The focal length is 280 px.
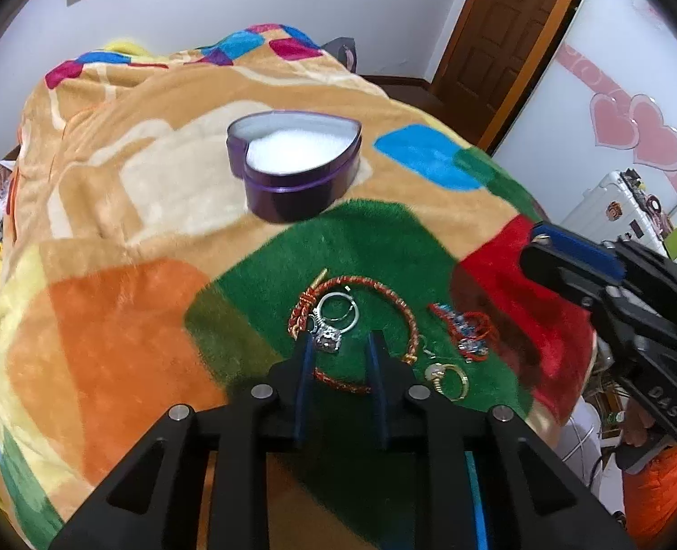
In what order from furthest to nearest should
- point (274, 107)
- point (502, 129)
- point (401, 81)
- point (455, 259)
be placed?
point (401, 81) → point (502, 129) → point (274, 107) → point (455, 259)

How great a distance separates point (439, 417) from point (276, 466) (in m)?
0.069

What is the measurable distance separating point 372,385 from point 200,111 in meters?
0.274

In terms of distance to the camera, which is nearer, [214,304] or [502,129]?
[214,304]

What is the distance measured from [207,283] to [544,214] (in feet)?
1.112

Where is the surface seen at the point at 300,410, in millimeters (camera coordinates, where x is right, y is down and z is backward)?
(-12, 41, -75)

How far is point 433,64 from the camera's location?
62.70 inches

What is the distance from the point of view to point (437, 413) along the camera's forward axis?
68 mm

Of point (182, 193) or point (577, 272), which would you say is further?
point (182, 193)

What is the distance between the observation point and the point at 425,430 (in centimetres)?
6.3

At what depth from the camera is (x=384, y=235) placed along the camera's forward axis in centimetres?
16.7

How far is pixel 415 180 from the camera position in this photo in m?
0.205

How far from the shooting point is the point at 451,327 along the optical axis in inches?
5.68

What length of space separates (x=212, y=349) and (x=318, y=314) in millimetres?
55

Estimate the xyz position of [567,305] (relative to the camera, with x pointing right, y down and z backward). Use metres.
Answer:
(0.184, 0.026, -0.165)

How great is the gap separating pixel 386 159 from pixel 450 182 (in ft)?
0.190

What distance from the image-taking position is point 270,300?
0.456ft

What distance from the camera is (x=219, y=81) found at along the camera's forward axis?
231 mm

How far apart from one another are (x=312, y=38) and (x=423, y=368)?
170.9 cm

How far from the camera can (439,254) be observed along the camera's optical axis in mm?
167

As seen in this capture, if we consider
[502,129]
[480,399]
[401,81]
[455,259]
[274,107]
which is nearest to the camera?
[480,399]

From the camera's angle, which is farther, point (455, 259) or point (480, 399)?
point (455, 259)

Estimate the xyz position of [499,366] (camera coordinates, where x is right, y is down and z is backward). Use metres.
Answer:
(0.094, 0.054, -0.136)
